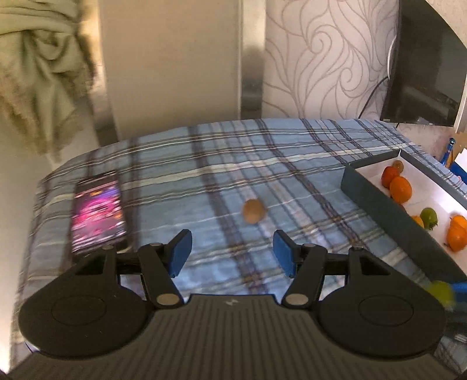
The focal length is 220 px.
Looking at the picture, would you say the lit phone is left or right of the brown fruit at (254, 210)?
left
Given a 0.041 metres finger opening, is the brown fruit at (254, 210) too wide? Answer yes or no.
no
